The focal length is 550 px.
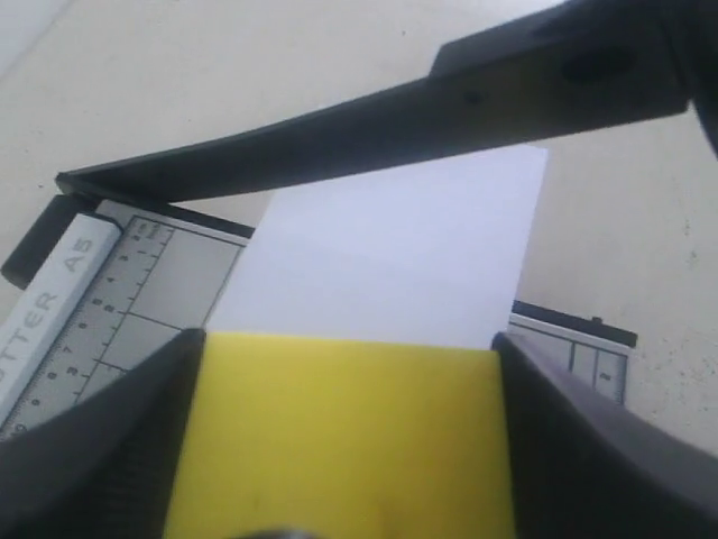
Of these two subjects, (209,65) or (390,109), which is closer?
(390,109)

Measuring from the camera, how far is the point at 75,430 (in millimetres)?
73

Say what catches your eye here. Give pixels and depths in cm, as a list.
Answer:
- paper [393,247]: 23.4 cm
- yellow cube [338,438]: 9.8 cm

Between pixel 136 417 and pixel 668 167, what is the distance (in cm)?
28.1

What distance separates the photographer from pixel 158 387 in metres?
0.087

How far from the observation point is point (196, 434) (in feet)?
0.323

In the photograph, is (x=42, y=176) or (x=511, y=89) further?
(x=42, y=176)

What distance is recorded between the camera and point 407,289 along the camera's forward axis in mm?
221

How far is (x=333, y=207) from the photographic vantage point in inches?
9.76

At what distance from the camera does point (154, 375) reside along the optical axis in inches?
3.58

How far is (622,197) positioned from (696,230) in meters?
0.035

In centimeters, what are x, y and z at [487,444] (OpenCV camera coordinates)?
(2.4, 3.6, 10.0)

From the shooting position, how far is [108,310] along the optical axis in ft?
0.699

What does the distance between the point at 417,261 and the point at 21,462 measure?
0.178m

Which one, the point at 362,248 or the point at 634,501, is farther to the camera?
the point at 362,248

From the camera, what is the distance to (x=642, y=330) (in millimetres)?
237

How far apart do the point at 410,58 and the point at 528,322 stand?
189 millimetres

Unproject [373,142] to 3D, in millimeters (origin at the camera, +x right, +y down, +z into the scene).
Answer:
(5, -29, 155)
